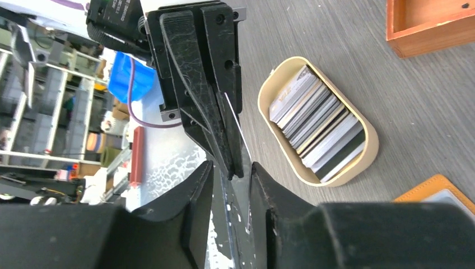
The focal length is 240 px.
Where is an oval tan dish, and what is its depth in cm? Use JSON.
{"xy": [281, 75], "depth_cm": 37.4}
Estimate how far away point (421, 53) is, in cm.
26.4
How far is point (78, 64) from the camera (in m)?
3.92
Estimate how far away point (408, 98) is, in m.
0.27
